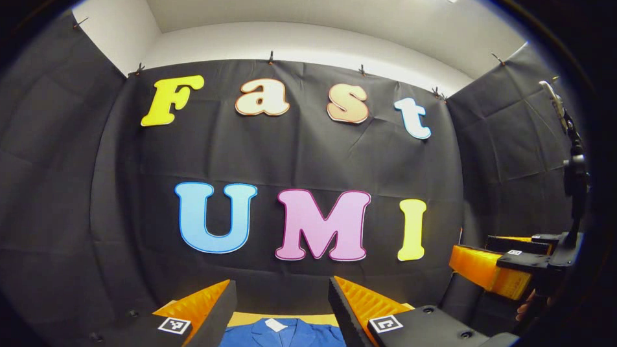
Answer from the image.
**I'm trying to figure out if point column 291, row 70 or point column 230, row 339 is closer to the camera. Which?
1) point column 291, row 70
2) point column 230, row 339**
2

**What's the distance from my viewpoint to point column 274, row 95?
1) 83.6 cm
2) 196.2 cm
3) 128.0 cm
4) 300.6 cm**
1

**Tell me the distance between point column 274, row 95 and point column 341, row 215.
1) 32.6 cm
2) 62.9 cm
3) 16.9 cm**
2

**What's the distance to point column 341, row 215 from the camera position?
1) 77.6 cm
2) 37.0 cm**
1

